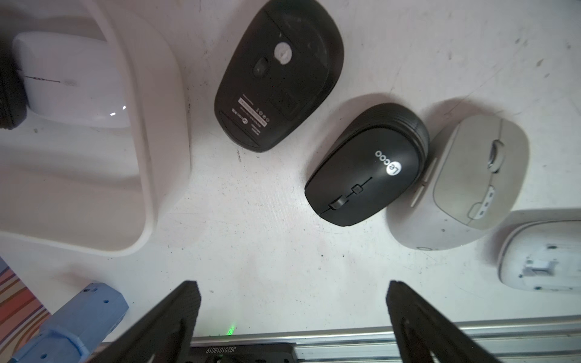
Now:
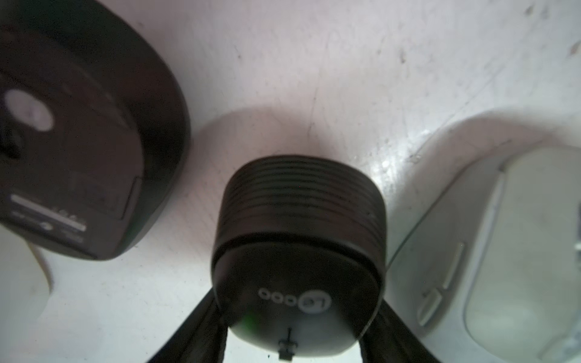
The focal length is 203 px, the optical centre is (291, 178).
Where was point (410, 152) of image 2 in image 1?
[444, 108]
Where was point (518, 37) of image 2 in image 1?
[510, 53]
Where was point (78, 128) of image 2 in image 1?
[300, 65]
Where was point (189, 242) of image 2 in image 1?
[294, 157]
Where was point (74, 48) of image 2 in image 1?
[318, 29]
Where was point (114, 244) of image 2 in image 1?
[274, 139]
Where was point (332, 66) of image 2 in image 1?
[412, 56]
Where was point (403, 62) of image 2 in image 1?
[450, 59]
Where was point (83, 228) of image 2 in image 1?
[265, 124]
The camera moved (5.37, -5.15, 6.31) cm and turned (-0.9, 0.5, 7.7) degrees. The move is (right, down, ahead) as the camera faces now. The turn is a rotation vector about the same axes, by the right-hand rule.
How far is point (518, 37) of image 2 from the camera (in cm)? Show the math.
In image 1: (510, 53)
Lens distortion: small, but non-square pixels can throw off triangulation
Depth ≈ 6.3 cm
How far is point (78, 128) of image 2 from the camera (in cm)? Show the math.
In image 1: (300, 65)
Lens distortion: small, but non-square pixels can throw off triangulation
Depth ≈ 5.5 cm
